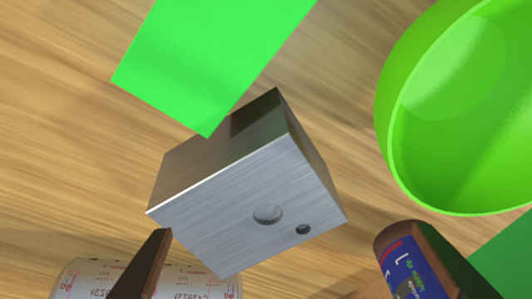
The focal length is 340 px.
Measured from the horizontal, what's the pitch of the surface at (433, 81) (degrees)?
0
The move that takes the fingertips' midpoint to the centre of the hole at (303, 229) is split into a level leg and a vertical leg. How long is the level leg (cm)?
2.5
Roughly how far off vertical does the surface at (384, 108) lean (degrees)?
3
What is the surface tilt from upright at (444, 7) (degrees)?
7
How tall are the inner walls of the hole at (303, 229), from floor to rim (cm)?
0.4
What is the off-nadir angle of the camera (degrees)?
33
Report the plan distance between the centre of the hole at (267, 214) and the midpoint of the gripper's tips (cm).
1.4
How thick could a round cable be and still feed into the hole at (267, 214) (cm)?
1.6
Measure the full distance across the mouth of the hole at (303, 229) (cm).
0.8
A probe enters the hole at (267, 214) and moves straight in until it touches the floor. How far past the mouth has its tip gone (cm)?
0.4
